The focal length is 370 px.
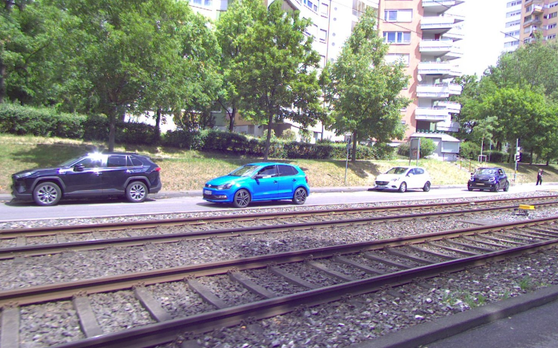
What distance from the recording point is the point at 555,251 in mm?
7328

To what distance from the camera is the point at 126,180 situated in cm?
1245

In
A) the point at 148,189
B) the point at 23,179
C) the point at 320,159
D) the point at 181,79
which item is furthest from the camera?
the point at 320,159

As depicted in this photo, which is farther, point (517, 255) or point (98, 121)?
point (98, 121)

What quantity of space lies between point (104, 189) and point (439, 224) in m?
10.1

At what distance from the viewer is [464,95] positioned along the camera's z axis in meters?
66.4

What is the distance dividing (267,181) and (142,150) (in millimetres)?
13024

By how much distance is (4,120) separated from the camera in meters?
20.1

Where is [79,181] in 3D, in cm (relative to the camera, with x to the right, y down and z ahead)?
(-623, 24, 1133)

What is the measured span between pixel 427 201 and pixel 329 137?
82.2ft

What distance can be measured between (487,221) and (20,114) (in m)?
22.7

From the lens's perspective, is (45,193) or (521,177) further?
(521,177)

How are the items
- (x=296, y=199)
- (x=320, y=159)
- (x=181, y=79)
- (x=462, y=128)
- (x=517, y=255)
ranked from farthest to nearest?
(x=462, y=128) > (x=320, y=159) > (x=181, y=79) > (x=296, y=199) > (x=517, y=255)

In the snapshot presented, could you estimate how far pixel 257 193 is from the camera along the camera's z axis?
484 inches

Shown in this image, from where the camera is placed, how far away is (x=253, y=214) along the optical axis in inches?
384

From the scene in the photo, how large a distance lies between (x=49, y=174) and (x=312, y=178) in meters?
8.66

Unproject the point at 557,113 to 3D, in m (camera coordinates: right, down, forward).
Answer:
(30.38, -6.45, 42.85)

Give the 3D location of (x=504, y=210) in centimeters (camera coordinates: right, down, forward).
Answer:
(797, 123, 1383)

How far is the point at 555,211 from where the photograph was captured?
13.9 metres

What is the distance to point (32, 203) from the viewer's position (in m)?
10.5

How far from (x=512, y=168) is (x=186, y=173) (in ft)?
112

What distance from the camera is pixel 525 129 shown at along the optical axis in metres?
42.9

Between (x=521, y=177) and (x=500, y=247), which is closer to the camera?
(x=500, y=247)
